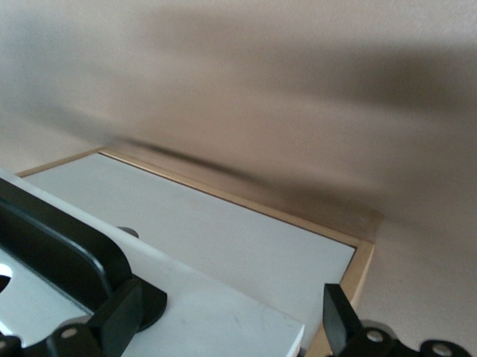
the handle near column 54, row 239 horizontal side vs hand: left
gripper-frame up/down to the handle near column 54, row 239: up 3.0 centimeters
